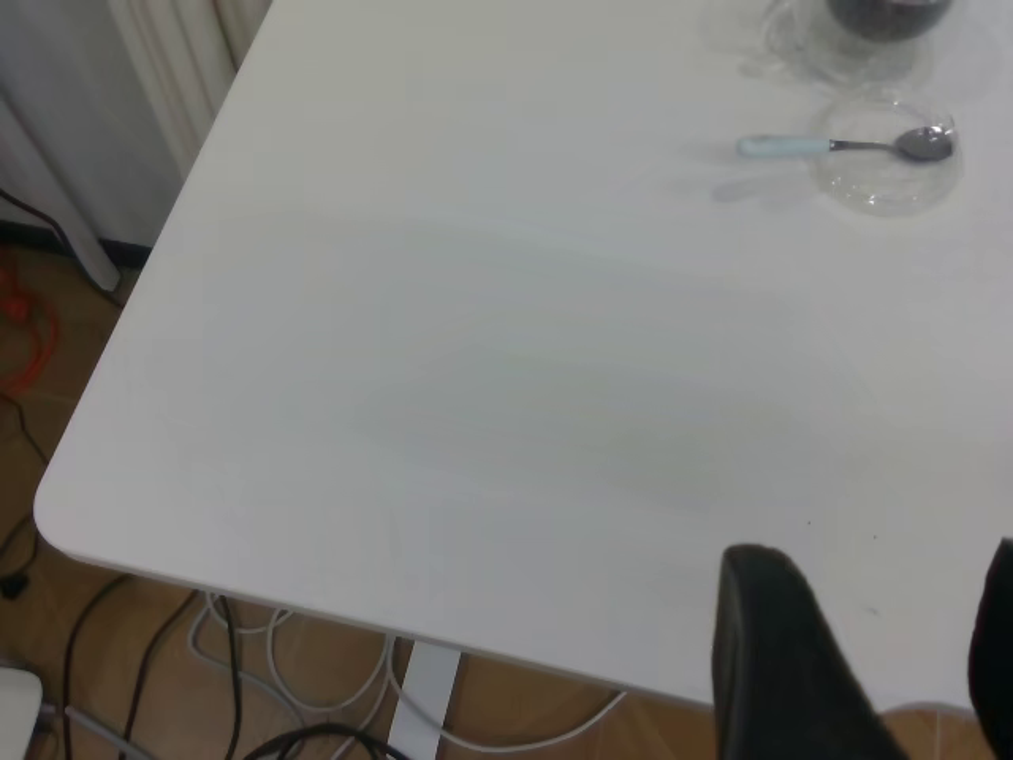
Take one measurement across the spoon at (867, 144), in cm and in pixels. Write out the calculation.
Real size ≈ 12.6 cm
Edge pixels: (738, 144), (953, 144)
Size in pixels = 953 - 738 = 215 px
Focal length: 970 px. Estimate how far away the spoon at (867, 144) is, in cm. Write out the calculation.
Distance = focal length · real size / size in pixels = 970 · 12.6 / 215 = 56.8 cm
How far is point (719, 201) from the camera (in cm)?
56.8
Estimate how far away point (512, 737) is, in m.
1.28
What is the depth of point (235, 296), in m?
0.55
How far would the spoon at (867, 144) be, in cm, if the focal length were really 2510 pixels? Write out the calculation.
Distance = focal length · real size / size in pixels = 2510 · 12.6 / 215 = 147.1 cm
